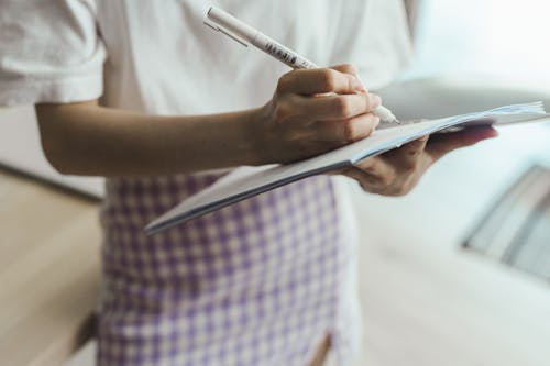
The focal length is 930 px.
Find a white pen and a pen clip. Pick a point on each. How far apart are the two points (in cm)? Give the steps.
White pen: at (268, 46), depth ≈ 60.4 cm
Pen clip: at (224, 32), depth ≈ 60.3 cm
Difference in the image plane ≈ 3.0 cm
Depth difference = 60.4 - 60.3 = 0.1 cm
Straight-line distance = √(difference in the image plane² + depth difference²) = √(3.0² + 0.1²) = 3.0 cm
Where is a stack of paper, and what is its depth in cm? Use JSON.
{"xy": [330, 162], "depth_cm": 55.0}
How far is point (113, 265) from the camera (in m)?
0.856
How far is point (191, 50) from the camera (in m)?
0.726
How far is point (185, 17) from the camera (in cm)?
71.0
